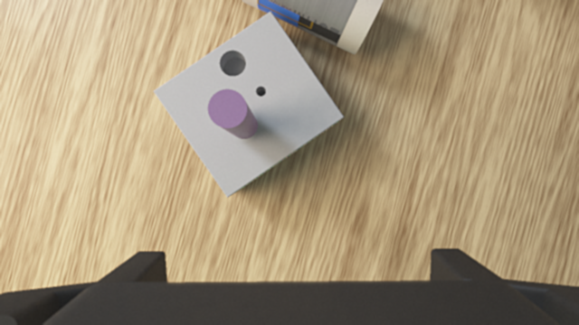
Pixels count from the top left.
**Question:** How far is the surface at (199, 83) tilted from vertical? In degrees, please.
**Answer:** approx. 90°

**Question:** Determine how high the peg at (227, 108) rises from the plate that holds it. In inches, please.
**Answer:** approx. 2.7 in

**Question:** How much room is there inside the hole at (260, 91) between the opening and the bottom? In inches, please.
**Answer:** approx. 0.5 in

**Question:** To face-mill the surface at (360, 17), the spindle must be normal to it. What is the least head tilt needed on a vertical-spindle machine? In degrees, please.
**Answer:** approx. 31°

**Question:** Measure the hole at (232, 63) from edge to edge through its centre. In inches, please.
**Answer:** approx. 0.7 in

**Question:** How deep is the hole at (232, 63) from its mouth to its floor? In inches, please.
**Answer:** approx. 0.6 in

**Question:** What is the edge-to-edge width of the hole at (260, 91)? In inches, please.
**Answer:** approx. 0.3 in

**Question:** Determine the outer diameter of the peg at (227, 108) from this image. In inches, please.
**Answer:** approx. 0.7 in

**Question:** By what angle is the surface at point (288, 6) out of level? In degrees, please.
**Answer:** approx. 62°

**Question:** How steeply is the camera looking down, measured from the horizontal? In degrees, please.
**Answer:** approx. 89°

